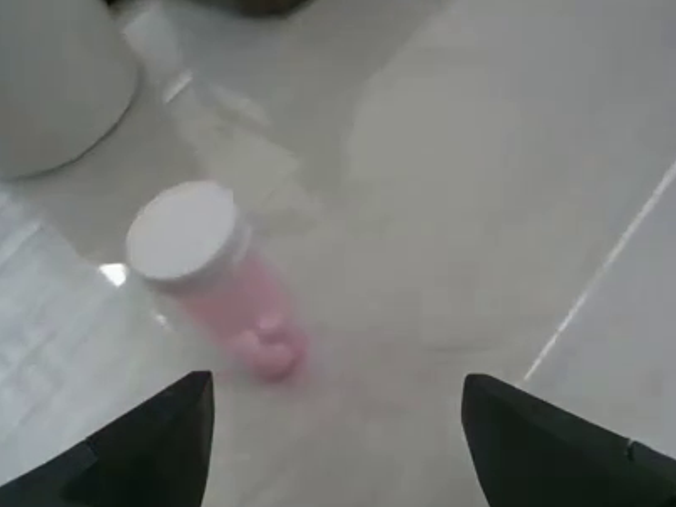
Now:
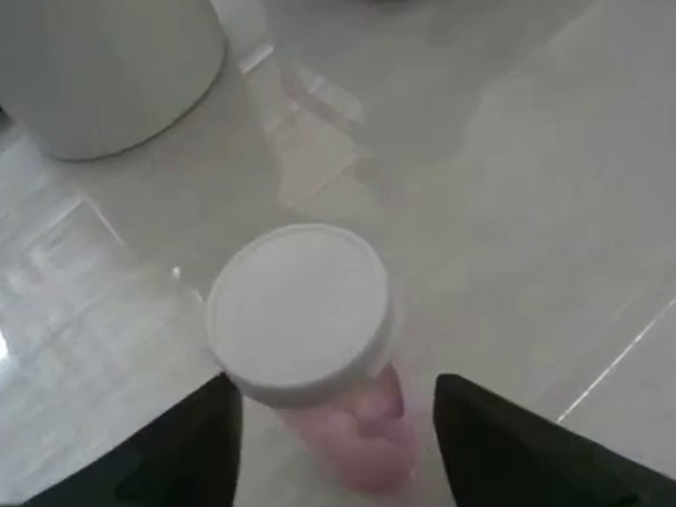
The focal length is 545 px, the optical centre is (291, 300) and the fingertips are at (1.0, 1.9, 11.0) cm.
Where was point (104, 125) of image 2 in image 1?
[43, 146]
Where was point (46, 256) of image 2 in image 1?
out of view
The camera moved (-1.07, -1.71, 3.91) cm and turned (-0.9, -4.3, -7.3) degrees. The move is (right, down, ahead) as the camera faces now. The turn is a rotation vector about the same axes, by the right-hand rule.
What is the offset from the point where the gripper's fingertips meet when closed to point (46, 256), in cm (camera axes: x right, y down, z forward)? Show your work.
Same point in image 1: out of view, so can't triangulate
Depth ≈ 19.2 cm
Right of the camera = (x - centre x) * depth / focal length = (46 - 291) * 19.2 / 545 = -8.6 cm
Down from the camera = (y - centre y) * depth / focal length = (256 - 300) * 19.2 / 545 = -1.6 cm
Offset = (right, down, depth) - fingertips = (-8.6, -1.6, 19.2) - (1.0, 1.9, 11.0) = (-9.6, -3.5, 8.2) cm
Would closing now pinch that exact spot? no
